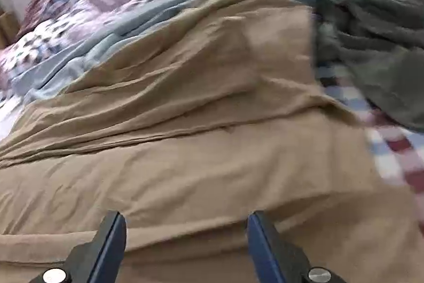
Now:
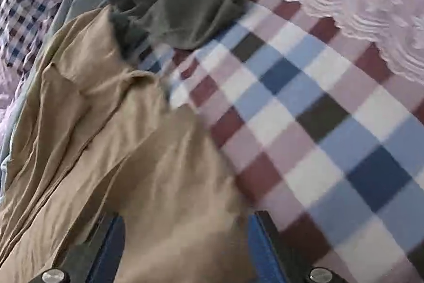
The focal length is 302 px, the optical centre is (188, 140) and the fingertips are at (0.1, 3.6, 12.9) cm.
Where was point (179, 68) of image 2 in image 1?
[379, 130]
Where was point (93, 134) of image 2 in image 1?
[242, 121]
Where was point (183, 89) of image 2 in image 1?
[395, 163]
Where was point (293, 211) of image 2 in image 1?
out of view
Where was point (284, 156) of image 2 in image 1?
out of view
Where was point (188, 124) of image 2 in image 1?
[410, 211]
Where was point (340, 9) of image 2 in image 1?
out of view
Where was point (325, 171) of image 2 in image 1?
out of view
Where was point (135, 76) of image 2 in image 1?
[333, 104]
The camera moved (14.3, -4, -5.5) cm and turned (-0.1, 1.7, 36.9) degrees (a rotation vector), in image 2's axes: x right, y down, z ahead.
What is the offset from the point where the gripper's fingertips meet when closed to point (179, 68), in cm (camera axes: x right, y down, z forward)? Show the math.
Same point in image 1: (379, 130)
Lens distortion: too large to triangulate
Estimated depth ≈ 30.4 cm
Right of the camera ≈ -0.9 cm
Down from the camera ≈ -7.4 cm
From the fingertips = (right, down, depth) - fingertips = (-0.9, -7.4, 30.4) - (0.1, 3.6, 12.9) = (-1.0, -11.0, 17.5) cm
Is that point where the fingertips would close? no
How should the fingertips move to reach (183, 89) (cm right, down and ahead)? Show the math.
Same point in image 1: (395, 163)
Lens distortion: too large to triangulate
Estimated depth ≈ 26.5 cm
Right of the camera = (x - centre x) × depth / focal length = (183 - 188) × 26.5 / 302 = -0.4 cm
Down from the camera = (y - centre y) × depth / focal length = (89 - 140) × 26.5 / 302 = -4.5 cm
From the fingertips = (right, down, depth) - fingertips = (-0.4, -4.5, 26.5) - (0.1, 3.6, 12.9) = (-0.5, -8.1, 13.6) cm
Is that point where the fingertips would close? no
